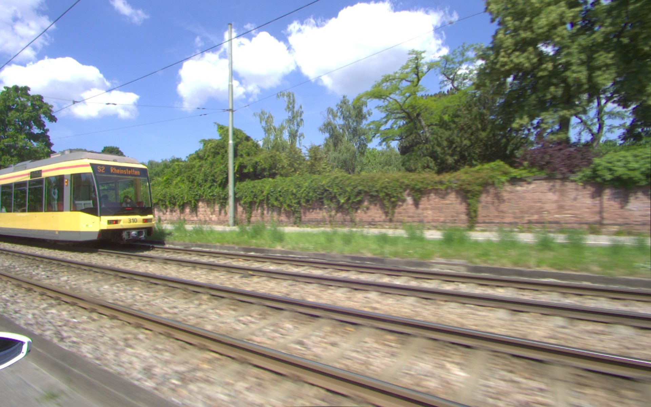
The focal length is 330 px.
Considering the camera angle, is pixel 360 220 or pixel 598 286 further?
pixel 360 220

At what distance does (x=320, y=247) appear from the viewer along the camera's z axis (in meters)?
9.76

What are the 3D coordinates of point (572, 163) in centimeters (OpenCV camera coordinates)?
(914, -166, 1234)

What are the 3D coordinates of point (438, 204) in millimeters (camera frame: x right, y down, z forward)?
(4922, -240, 14607)

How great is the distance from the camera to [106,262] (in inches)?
370

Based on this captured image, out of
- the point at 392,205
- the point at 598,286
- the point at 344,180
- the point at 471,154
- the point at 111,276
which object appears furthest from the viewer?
the point at 471,154

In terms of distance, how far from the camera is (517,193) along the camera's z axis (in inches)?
516

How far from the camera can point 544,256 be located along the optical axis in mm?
7380

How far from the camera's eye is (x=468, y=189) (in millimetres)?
13769

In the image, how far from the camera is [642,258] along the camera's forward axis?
671 cm

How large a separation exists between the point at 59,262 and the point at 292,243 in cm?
653

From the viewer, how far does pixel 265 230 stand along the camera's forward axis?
13.1m

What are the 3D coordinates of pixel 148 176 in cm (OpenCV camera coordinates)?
(-663, -120, 1245)

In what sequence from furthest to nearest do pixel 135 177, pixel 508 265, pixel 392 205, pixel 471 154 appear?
pixel 471 154 → pixel 392 205 → pixel 135 177 → pixel 508 265

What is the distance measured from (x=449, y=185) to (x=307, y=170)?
960 cm

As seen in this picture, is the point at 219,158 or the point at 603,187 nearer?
the point at 603,187

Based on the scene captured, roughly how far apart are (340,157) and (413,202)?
22.2 m

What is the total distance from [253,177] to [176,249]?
946cm

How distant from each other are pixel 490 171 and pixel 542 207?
88.4 inches

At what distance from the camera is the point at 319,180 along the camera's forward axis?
17383 mm

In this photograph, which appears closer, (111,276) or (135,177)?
(111,276)

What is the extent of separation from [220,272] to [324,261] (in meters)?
2.65

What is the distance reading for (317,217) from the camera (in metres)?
17.7
